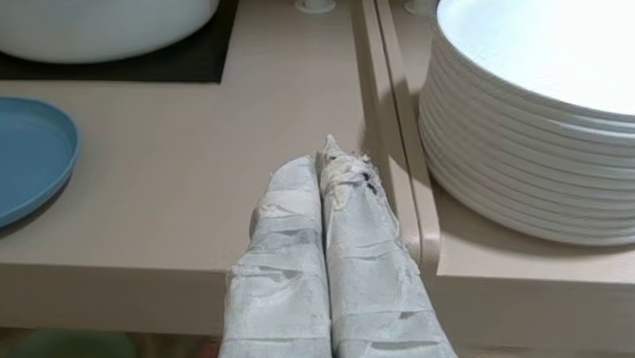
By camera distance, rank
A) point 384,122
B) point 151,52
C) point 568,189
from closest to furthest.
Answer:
point 568,189, point 384,122, point 151,52

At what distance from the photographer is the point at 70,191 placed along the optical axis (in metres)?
0.488

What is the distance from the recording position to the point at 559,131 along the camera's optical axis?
39.6cm

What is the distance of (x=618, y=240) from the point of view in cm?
44.9

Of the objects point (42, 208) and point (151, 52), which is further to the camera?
point (151, 52)

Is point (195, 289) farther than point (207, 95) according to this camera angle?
No

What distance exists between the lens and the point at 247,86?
626 millimetres

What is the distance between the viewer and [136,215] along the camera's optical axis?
1.542 ft

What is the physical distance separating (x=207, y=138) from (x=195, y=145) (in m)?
0.015

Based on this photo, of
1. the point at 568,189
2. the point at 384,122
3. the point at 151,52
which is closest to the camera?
the point at 568,189

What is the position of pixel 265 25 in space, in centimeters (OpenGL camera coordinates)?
(-6.6, 19.2, -73.5)

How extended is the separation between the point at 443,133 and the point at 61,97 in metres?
0.390

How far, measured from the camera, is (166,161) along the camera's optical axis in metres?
0.524

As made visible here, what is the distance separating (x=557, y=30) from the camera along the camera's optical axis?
49.6 cm

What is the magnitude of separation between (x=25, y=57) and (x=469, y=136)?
1.619ft

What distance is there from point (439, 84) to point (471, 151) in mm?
61

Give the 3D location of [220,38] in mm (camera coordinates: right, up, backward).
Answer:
(-116, 166, -695)

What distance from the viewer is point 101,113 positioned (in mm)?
575

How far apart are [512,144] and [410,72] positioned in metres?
0.233

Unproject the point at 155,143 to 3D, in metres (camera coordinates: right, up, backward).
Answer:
(-0.154, 0.033, -0.544)

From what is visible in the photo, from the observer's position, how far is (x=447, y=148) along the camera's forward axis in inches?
18.73

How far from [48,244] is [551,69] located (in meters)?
0.404

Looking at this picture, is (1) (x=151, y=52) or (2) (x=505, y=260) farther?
(1) (x=151, y=52)
